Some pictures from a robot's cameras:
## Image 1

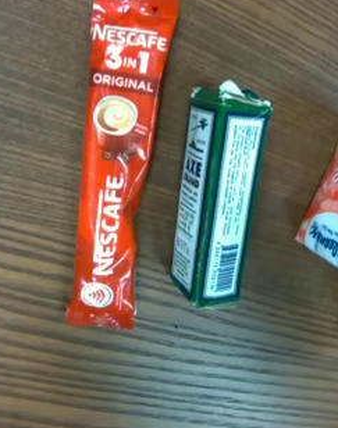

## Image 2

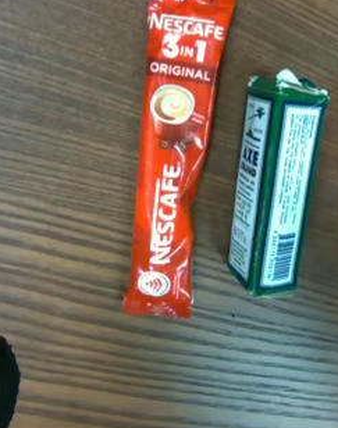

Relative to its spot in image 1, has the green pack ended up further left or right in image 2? right
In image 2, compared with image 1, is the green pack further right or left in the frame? right
